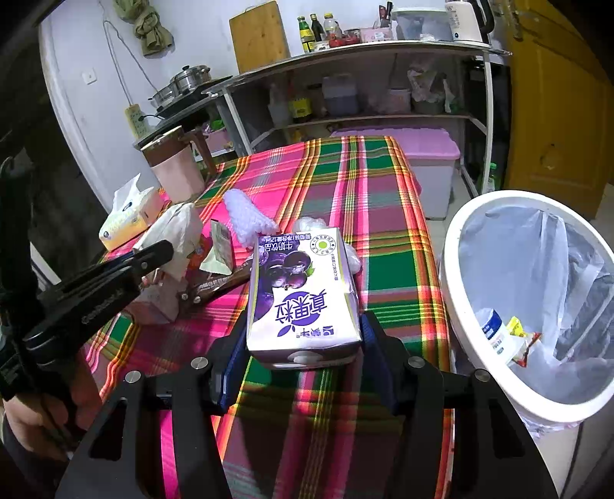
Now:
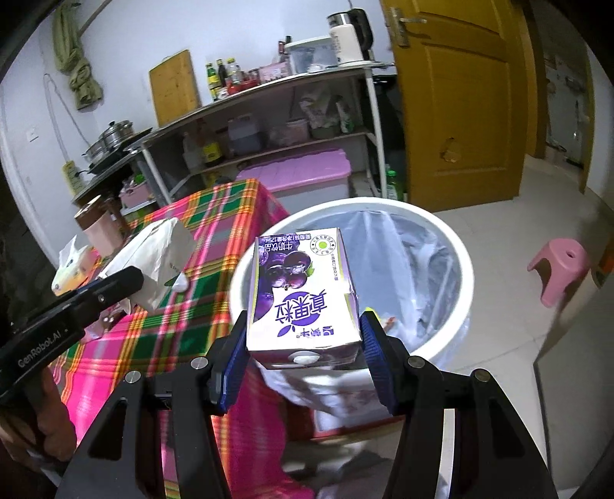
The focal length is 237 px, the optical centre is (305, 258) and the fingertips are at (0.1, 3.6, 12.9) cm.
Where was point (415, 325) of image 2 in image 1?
[554, 345]
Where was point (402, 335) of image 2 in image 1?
[538, 354]
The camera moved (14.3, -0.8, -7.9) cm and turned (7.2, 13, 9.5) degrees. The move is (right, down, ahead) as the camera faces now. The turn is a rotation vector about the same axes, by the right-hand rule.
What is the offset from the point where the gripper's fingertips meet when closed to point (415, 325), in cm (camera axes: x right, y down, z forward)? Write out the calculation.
In image 1: (554, 345)
Lens distortion: too large to triangulate
Depth by eye: about 29.2 cm
Right of the camera: about 15.2 cm
Down from the camera: about 9.2 cm
Offset = (right, down, depth) - fingertips = (15.2, 9.2, 29.2) - (0.1, 3.6, 12.9) = (15.1, 5.6, 16.3) cm
Would the fingertips close on that exact spot? no
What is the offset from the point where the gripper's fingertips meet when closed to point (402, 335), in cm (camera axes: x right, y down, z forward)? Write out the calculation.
In image 1: (538, 354)
Lens distortion: too large to triangulate
Depth by eye: about 30.1 cm
Right of the camera: about 13.7 cm
Down from the camera: about 10.9 cm
Offset = (right, down, depth) - fingertips = (13.7, 10.9, 30.1) - (0.1, 3.6, 12.9) = (13.6, 7.3, 17.2) cm
Would the fingertips close on that exact spot? no
